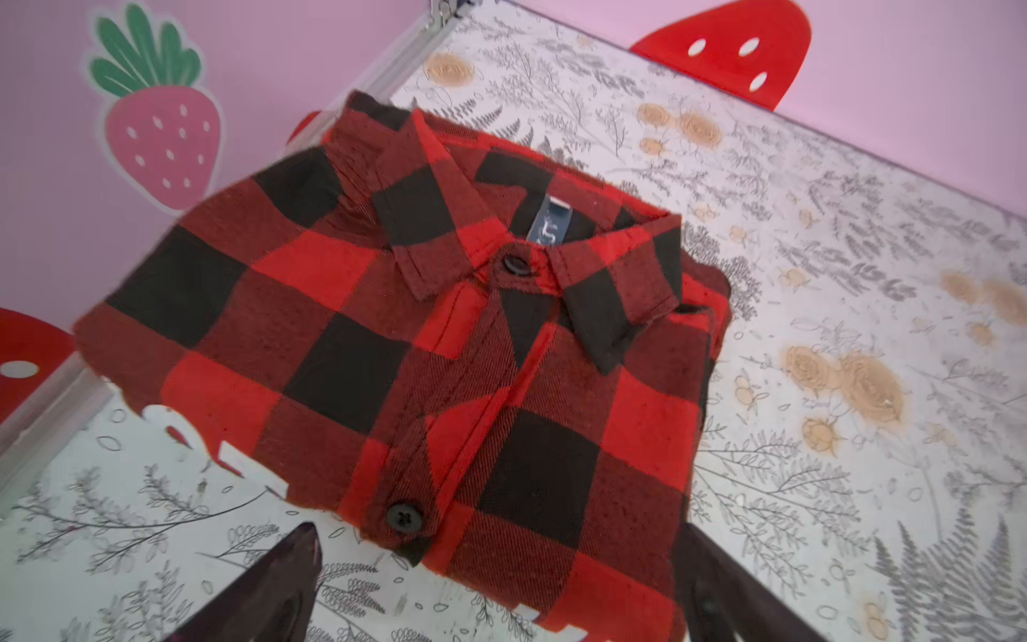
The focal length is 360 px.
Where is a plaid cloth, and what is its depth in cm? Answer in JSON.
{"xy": [326, 317], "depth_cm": 14.4}
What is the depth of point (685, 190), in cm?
26.8
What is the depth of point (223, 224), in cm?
15.0
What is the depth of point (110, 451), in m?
0.156
